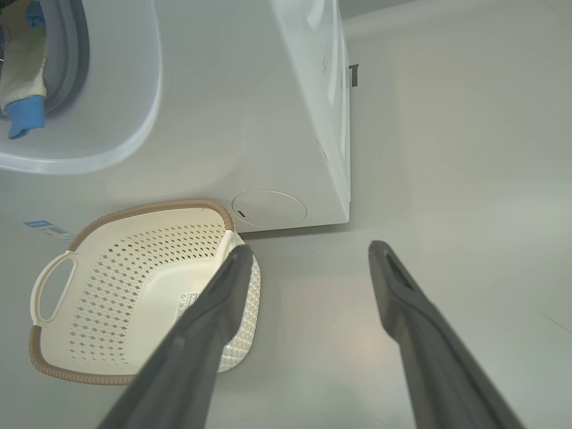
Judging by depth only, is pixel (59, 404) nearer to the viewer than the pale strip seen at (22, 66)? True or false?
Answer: False
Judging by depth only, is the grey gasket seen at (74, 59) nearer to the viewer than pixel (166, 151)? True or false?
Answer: True
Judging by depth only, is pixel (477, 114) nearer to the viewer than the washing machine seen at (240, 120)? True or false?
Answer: False
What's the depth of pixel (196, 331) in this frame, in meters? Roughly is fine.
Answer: 0.07
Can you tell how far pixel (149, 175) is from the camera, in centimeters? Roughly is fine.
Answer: 39
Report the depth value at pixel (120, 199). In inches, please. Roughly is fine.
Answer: 18
